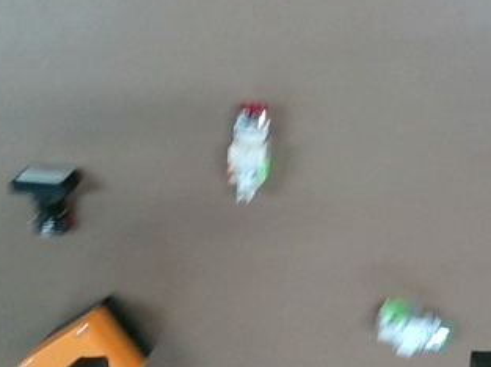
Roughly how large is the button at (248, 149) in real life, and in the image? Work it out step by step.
Actual span ≈ 8.8 cm
Opposite edges: (248, 102), (248, 201)
Span in pixels = 201 − 102 = 99 px
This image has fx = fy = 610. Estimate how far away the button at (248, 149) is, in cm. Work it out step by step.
Distance = focal length × actual span / span in pixels = 610 × 8.8 / 99 = 54.2 cm
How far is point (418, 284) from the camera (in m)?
0.58
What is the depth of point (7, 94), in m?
0.55
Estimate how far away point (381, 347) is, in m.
0.59
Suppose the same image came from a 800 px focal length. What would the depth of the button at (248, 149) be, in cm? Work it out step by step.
Distance = focal length × actual span / span in pixels = 800 × 8.8 / 99 = 71.1 cm
